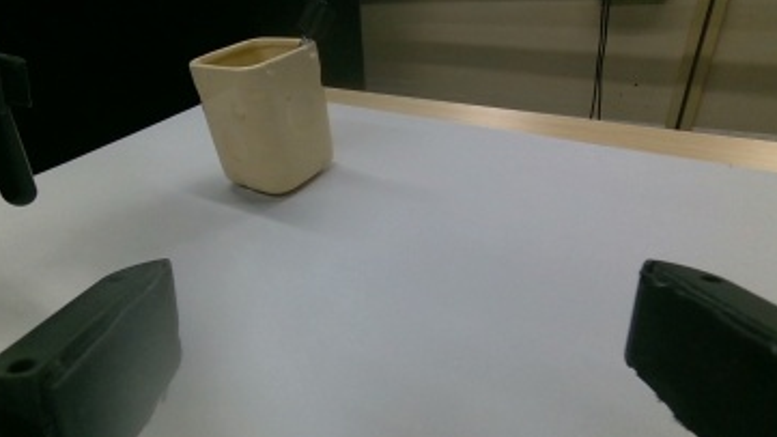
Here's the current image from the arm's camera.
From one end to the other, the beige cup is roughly 13.6 centimetres.
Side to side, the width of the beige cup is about 9.6 centimetres.
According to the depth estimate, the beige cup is 33.2 centimetres from the camera.
